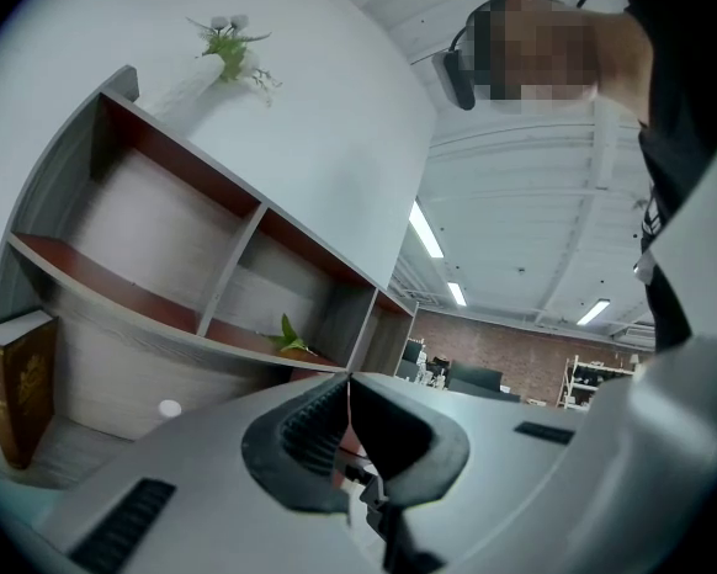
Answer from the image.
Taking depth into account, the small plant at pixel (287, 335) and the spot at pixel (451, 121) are 1.9 m apart.
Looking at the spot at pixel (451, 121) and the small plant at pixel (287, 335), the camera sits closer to the small plant at pixel (287, 335).
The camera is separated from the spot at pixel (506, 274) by 2.7 m.
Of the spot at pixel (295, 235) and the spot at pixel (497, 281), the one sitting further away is the spot at pixel (497, 281).
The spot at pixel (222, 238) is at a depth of 0.3 m.
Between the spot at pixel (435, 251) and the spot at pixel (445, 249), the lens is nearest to the spot at pixel (435, 251).
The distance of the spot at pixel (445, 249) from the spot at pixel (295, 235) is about 3.0 m.
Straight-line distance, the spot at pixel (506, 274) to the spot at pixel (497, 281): 0.4 m.
